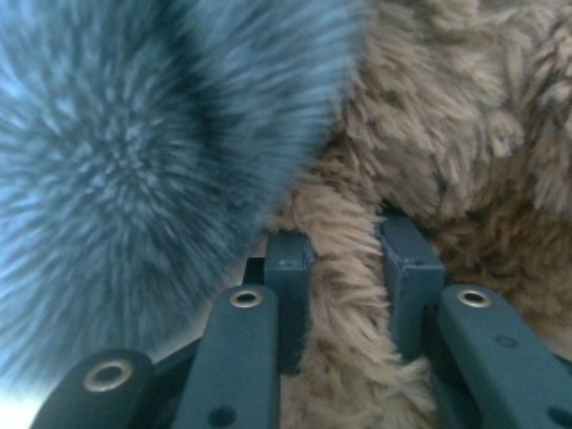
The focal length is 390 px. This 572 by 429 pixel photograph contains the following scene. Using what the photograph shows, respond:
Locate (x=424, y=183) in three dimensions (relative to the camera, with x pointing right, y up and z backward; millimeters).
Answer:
(32, 7, -87)

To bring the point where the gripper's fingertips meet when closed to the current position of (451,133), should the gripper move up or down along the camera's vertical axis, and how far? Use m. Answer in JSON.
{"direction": "up", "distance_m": 0.024}

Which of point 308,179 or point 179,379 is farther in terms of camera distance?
point 308,179

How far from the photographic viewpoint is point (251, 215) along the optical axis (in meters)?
0.091

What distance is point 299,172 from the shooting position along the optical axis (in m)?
0.090

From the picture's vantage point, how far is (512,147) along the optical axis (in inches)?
3.20

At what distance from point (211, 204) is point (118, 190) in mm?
19

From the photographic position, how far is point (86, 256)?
8.6cm

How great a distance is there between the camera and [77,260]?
0.282ft

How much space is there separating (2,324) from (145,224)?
3.9 cm

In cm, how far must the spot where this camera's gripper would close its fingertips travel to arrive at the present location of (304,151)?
3.3

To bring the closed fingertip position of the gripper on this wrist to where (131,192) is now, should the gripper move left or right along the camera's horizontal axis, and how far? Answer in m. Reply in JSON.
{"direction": "left", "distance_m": 0.047}

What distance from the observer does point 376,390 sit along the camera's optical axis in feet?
0.251

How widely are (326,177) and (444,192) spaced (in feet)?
0.090

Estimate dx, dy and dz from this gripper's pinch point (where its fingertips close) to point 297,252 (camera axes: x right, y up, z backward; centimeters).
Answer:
(-1.1, -0.1, 3.2)

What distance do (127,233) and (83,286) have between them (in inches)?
0.63

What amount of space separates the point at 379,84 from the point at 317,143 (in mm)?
18

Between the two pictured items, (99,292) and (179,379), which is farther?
(99,292)

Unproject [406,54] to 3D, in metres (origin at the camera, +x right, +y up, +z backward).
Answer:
(0.025, 0.033, -0.080)

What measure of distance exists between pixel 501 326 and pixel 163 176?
7.0cm

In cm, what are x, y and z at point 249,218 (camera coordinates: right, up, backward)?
(-0.8, -0.1, -9.1)

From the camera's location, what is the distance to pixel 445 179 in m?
0.086

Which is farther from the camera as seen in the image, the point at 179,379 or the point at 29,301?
the point at 29,301

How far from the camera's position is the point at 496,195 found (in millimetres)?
89

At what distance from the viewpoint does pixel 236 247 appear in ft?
0.301
